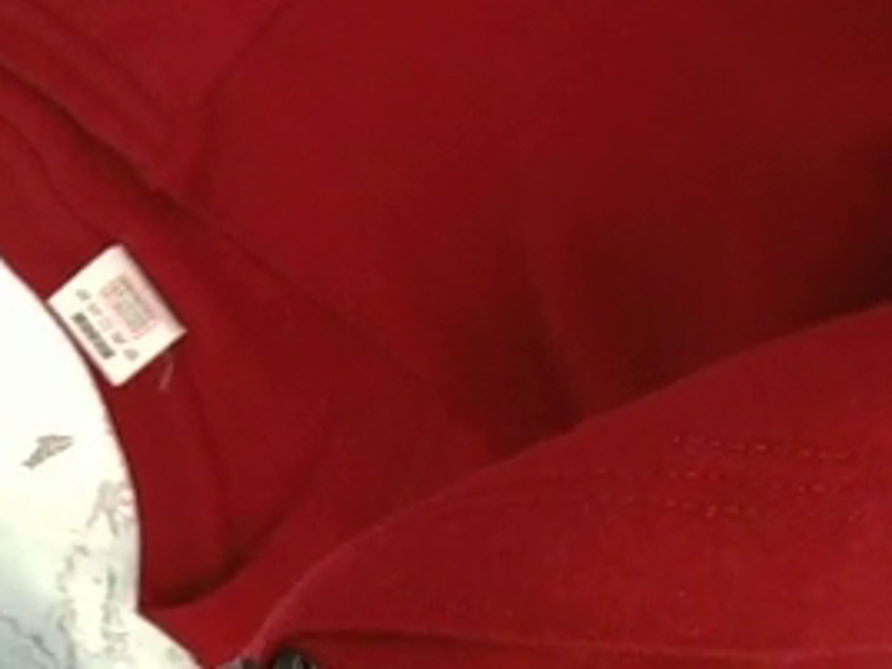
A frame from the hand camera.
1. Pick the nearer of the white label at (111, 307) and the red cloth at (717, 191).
red cloth
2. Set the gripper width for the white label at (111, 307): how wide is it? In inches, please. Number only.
0.8
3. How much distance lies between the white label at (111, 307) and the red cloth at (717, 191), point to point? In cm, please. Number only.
13.4
